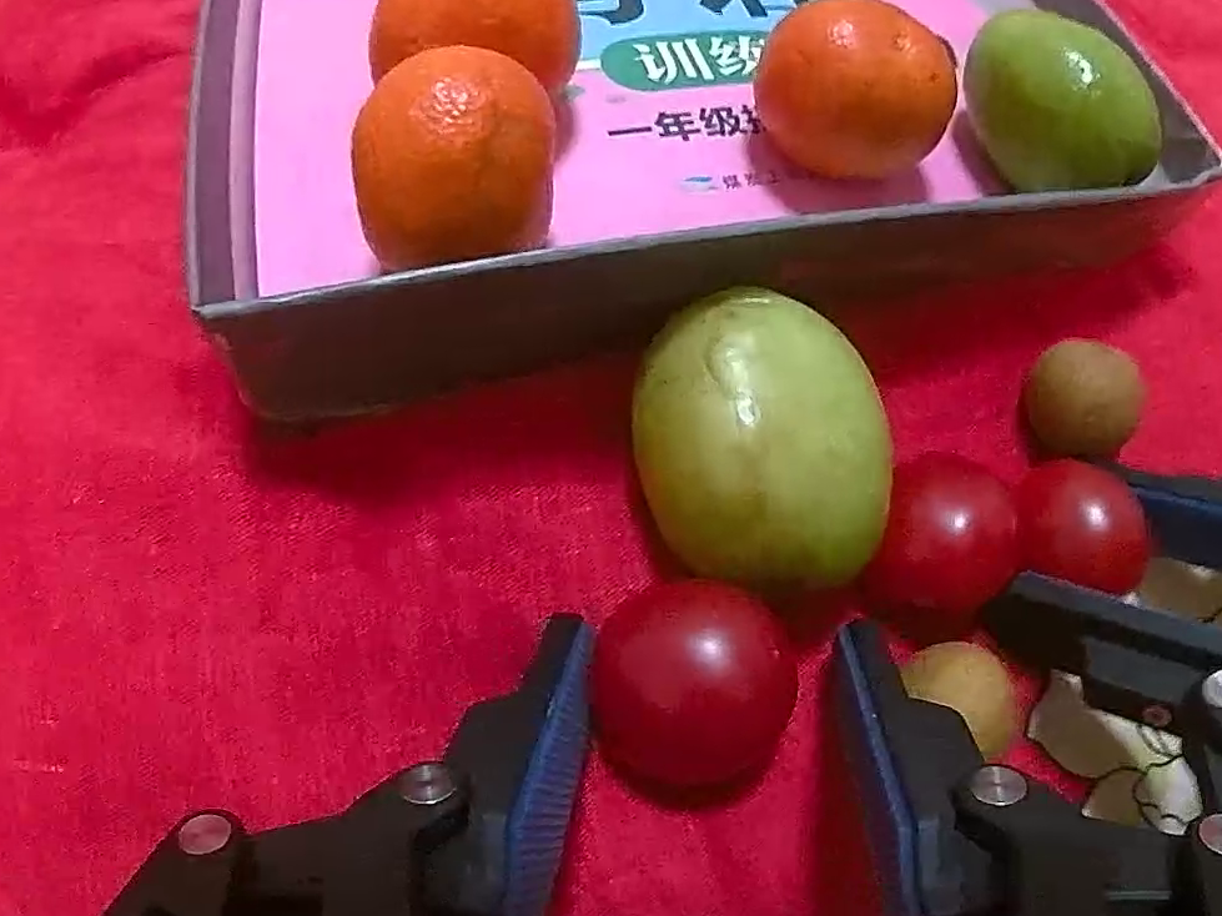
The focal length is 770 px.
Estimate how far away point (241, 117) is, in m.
0.121
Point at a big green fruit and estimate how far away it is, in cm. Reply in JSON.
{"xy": [760, 442], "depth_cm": 10.5}
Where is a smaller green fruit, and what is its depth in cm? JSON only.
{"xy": [1064, 99], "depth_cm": 14.1}
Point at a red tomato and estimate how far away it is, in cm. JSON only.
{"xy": [695, 685], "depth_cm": 10.0}
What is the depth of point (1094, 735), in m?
0.131
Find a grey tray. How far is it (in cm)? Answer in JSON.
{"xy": [614, 305], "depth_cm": 11.6}
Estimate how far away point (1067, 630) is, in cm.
12.1
